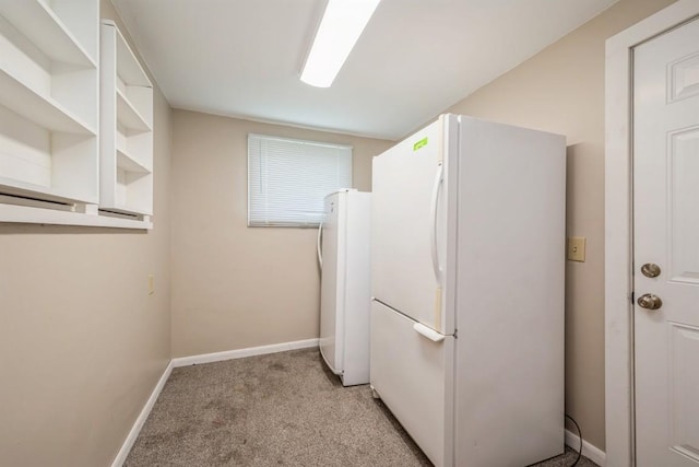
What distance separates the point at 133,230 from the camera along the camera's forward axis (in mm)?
1662

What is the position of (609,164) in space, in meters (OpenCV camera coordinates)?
(1.32, -0.35, 1.38)

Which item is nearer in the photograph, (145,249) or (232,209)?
(145,249)

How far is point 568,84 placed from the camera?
5.19 feet

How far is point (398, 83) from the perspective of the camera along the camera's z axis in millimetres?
2127

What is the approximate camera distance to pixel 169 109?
2492 mm

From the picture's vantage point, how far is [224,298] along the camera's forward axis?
270 centimetres

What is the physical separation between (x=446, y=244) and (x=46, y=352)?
157cm

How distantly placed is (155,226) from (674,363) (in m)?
3.09

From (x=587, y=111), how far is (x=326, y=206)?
78.0 inches

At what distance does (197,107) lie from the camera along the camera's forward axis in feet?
8.32

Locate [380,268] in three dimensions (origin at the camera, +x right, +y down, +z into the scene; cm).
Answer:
(22, 25, 192)

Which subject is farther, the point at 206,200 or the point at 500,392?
the point at 206,200

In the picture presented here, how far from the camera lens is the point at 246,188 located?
2773 mm

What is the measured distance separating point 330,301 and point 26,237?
74.2 inches

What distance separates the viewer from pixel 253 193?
2.79 m

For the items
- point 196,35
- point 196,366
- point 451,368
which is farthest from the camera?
point 196,366

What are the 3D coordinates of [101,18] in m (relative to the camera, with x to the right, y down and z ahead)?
(-1.14, -0.99, 1.25)

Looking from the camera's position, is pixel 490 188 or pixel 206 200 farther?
pixel 206 200

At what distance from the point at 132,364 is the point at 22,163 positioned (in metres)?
1.23

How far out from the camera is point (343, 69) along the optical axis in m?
1.94

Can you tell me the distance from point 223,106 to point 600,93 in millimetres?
2738

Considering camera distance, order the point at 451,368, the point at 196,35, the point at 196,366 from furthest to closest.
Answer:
the point at 196,366 > the point at 196,35 > the point at 451,368
